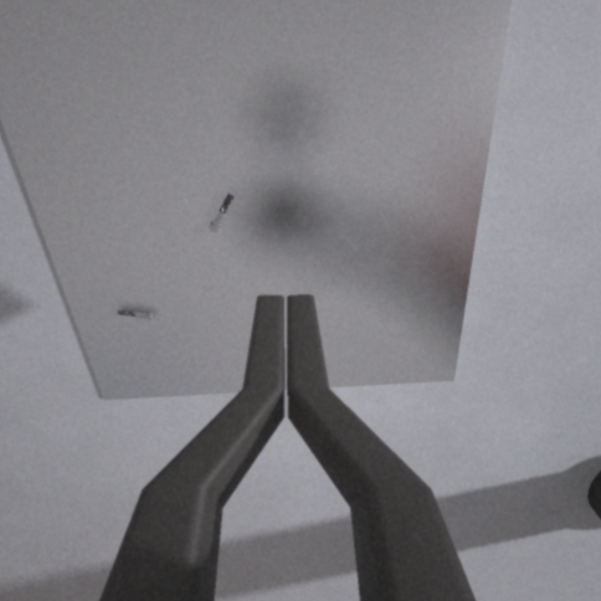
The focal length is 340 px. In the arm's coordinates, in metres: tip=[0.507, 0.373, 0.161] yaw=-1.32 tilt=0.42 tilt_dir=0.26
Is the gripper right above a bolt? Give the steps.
Bolt: pixel (221, 214)
Where the gripper would land: (285, 235)
Offset right in the image ≈ -0.032 m
Offset up in the image ≈ 0.012 m
Image right, in the arm's axes = (cos(yaw), sin(yaw)) = (cos(-1.32), sin(-1.32)) = (0.248, -0.969)
Image up, in the arm's axes = (-sin(yaw), cos(yaw)) = (0.969, 0.248)
Move = offset right × image right + offset up × image up = -0.032 × (0.248, -0.969) + 0.012 × (0.969, 0.248) = (0.004, 0.034) m
New position = tip + move = (0.507, 0.373) + (0.004, 0.034) = (0.511, 0.407) m
Length of the move = √(0.004² + 0.034²) = 0.034 m
Lined up (within 0.02 m)? 0.034 ≥ 0.02, so no
